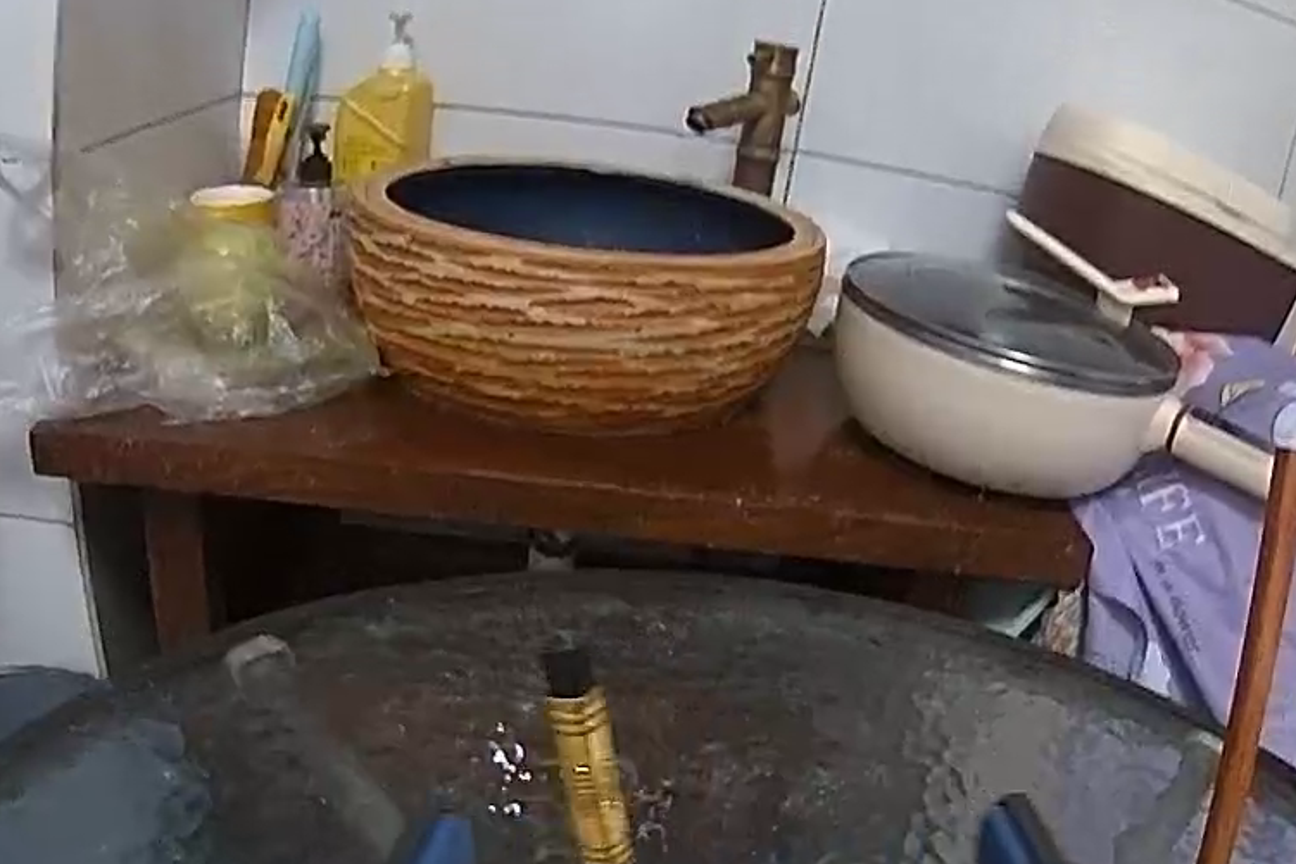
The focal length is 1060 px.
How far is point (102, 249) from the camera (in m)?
0.654
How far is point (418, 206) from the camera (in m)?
0.853
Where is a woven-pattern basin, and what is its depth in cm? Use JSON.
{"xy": [585, 290], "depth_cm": 67.7}
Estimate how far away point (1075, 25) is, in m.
1.014
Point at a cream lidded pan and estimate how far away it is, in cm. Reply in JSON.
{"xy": [991, 385], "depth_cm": 72.5}
